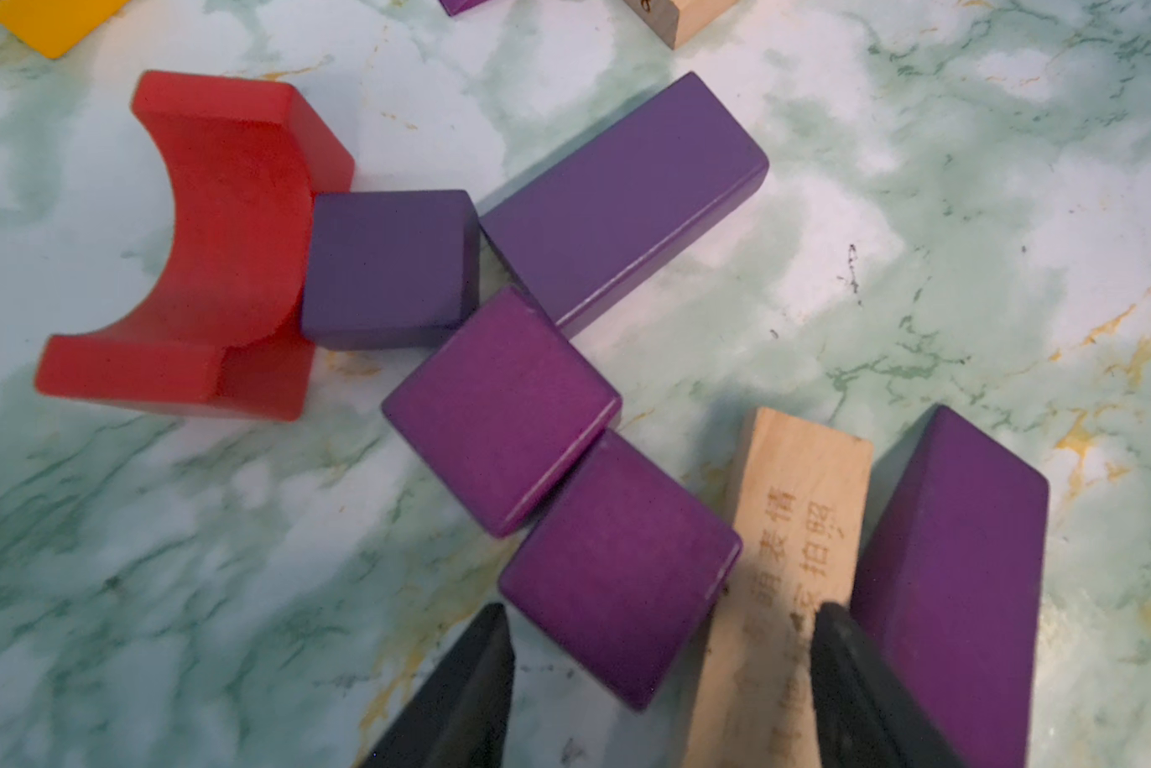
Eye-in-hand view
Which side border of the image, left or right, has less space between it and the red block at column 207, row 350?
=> Left
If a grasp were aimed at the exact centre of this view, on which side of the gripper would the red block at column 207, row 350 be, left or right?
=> Left
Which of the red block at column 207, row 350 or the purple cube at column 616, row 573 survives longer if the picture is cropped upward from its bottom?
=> The red block
